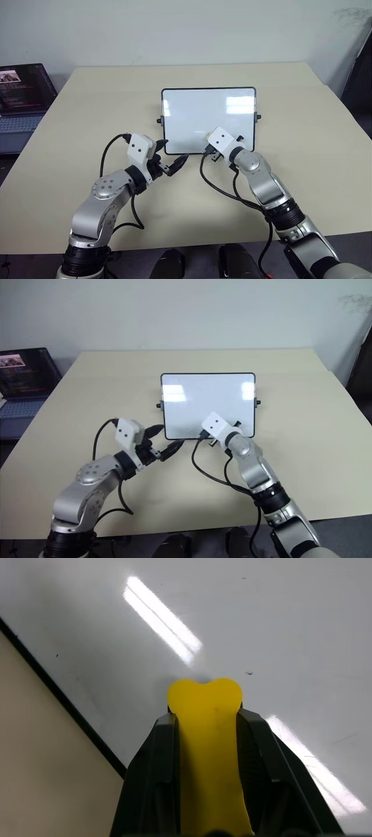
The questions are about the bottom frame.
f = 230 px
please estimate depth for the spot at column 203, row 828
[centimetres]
8.1 cm
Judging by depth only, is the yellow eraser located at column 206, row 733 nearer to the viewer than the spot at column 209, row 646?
Yes
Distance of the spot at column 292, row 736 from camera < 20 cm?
Yes
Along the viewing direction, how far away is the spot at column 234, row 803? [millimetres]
82 mm
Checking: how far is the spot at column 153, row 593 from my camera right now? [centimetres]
13.1 cm
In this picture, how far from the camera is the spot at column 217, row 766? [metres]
0.087 m
